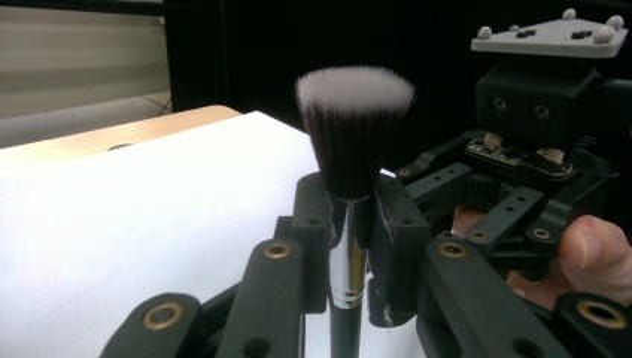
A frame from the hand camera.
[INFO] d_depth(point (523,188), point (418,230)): 78mm
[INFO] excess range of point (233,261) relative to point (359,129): 226mm
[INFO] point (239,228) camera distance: 337mm
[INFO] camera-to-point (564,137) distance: 147mm
